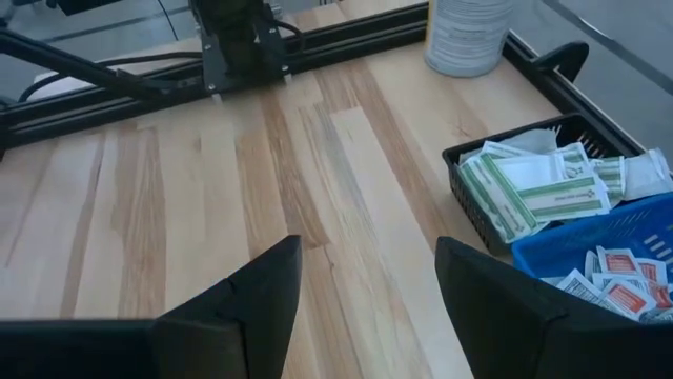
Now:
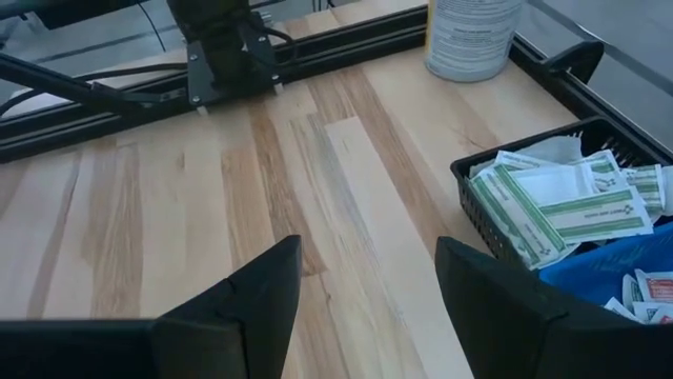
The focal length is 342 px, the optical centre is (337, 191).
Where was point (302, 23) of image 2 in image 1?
[310, 16]
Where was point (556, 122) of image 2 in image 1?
[541, 116]
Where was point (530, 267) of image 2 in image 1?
[506, 241]
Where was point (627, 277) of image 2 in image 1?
[589, 252]
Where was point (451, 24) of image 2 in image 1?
[449, 23]
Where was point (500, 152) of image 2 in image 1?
[486, 142]
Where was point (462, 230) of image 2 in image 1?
[451, 210]
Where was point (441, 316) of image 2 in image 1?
[429, 283]
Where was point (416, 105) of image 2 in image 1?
[415, 98]
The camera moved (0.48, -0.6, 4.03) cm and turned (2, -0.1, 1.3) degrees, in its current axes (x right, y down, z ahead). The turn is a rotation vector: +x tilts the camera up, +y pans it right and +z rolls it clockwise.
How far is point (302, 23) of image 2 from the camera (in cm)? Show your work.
In image 1: (310, 16)
Lens distortion: small
Without the rotation = (310, 16) rotated by (-2, 0.1, -1.3) degrees = (307, 31)
Parallax in y = 31 - 23 = 8 px, too small to triangulate
Depth ~ 57.5 cm
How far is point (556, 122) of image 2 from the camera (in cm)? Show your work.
In image 1: (541, 116)
Lens distortion: small
Without the rotation = (541, 116) rotated by (-2, 0.1, -1.3) degrees = (539, 124)
Parallax in x = 539 - 556 = -17 px
Pixels from centre = 539 - 337 = 202 px
Depth = (focal length * move right - pixels from centre * move ahead) / parallax = (342 * 0.48 - 202 * 4.03) / (-17) = (164.16 - 814.06) / (-17) = -649.9 / (-17) = 38.2 cm
